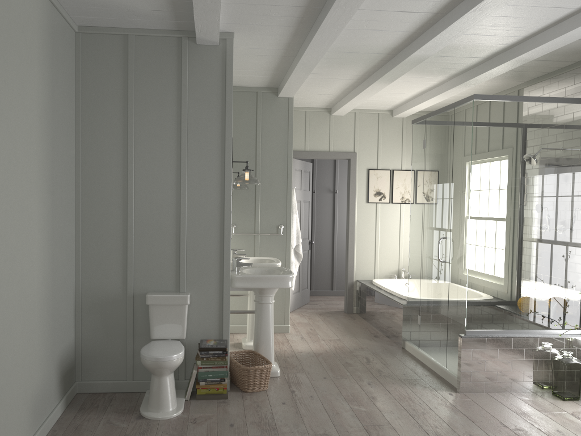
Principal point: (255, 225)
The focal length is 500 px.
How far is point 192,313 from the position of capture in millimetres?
3911

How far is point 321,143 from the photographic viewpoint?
6750 millimetres

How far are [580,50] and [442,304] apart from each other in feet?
7.83

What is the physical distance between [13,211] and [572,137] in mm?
4101

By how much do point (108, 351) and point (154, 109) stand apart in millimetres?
1887

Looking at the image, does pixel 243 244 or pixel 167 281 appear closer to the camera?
pixel 167 281

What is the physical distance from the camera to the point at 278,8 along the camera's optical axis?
3349mm

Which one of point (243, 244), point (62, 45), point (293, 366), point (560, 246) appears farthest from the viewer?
point (243, 244)

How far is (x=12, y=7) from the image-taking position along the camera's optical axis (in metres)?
2.59

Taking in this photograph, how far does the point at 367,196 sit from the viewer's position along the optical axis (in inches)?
268

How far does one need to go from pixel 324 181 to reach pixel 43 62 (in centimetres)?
558

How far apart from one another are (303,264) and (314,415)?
3.87 metres

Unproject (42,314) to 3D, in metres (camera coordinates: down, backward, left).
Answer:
(0.55, -3.10, 1.31)

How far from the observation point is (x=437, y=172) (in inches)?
179

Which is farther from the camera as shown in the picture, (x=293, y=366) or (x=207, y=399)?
(x=293, y=366)

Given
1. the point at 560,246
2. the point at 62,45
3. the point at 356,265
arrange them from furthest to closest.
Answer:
the point at 356,265
the point at 560,246
the point at 62,45

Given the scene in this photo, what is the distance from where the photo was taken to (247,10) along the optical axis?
3.39m

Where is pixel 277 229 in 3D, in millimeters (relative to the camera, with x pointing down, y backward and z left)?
(43, -5721, -255)

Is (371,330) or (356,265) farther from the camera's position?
(356,265)

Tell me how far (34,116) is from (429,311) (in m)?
3.69

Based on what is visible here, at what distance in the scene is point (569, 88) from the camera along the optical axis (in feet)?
15.0

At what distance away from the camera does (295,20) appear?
3.55 metres

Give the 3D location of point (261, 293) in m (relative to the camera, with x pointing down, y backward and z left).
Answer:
(0.57, -4.28, -0.05)
